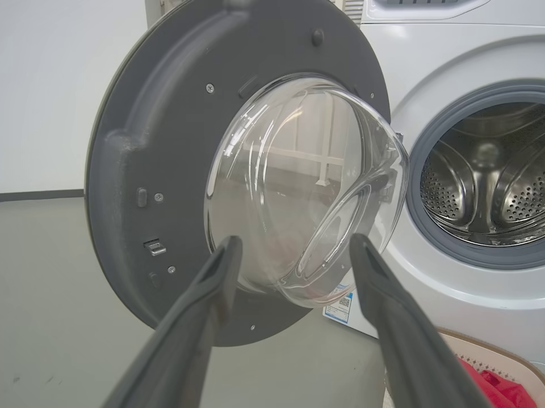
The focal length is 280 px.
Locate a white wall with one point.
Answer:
(16, 96)

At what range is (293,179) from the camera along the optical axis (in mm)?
325

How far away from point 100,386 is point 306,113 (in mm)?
737

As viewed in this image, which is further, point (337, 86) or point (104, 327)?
point (104, 327)

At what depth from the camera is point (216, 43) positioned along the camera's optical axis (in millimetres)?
252

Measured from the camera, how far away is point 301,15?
0.297 meters

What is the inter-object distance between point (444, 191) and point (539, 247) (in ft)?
1.312

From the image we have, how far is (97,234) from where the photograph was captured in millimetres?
247

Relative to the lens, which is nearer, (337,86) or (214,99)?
(214,99)

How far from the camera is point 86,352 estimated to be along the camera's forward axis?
2.330ft

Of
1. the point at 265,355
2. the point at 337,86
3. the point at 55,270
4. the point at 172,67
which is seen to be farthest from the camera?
the point at 55,270

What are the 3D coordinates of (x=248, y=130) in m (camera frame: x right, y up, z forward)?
(-0.023, 0.075, 0.289)

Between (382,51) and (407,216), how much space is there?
0.331 m

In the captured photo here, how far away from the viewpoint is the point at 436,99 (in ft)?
1.598

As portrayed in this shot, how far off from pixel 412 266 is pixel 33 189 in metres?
1.970

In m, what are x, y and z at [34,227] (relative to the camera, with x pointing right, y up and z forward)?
(-1.108, -0.111, 1.339)

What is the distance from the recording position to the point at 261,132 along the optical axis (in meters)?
0.294

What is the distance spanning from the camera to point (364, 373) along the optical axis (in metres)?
0.634
